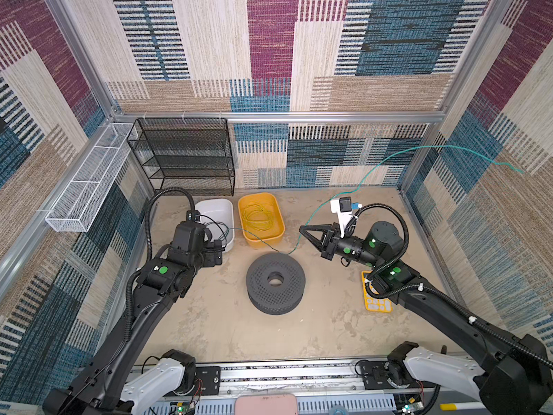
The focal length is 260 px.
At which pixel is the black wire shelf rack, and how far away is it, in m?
(184, 156), 1.130 m
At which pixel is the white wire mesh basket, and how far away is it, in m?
(75, 211), 0.709 m
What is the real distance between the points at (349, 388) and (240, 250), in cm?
56.9
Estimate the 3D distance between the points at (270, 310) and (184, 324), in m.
0.281
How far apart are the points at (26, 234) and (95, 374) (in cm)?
40.4
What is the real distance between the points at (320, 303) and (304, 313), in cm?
6.8
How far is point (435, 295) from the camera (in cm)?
50.9
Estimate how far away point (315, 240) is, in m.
0.666
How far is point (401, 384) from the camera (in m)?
0.670
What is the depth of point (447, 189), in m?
0.985
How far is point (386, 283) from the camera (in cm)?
56.8
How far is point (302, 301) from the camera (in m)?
0.898
